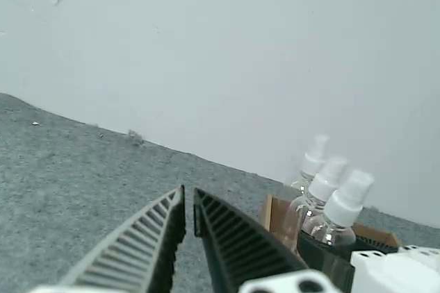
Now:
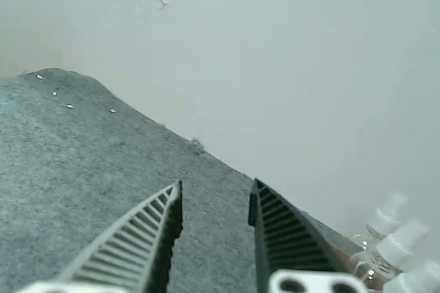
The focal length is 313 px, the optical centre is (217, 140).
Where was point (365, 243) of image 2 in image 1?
[302, 188]
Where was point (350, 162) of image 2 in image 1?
[283, 116]
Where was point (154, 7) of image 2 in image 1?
[49, 3]
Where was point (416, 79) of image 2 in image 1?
[321, 23]
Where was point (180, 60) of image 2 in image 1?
[92, 54]
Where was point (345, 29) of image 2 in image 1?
out of view
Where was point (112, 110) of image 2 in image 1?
[35, 123]
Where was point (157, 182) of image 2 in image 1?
[97, 185]
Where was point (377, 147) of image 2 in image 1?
[303, 96]
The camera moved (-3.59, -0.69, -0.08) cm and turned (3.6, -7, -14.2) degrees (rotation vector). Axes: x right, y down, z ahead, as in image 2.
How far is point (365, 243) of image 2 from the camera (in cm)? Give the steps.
Same point in image 1: (302, 188)
Lens distortion: small
Without the rotation = (302, 188) rotated by (-3.6, 7, 14.2) degrees = (328, 236)
Parallax in x = 328 − 365 = -37 px
Pixels from centre = 328 − 217 = 111 px
Depth = (focal length × move right − pixels from centre × move ahead) / parallax = (313 × (-3.59) − 111 × (-0.08)) / (-37) = (-1123.67 − (-8.88)) / (-37) = -1114.79 / (-37) = 30.1 cm
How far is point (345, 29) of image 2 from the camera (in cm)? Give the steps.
Same point in image 1: out of view, so can't triangulate
Depth by eye ≈ 41.2 cm
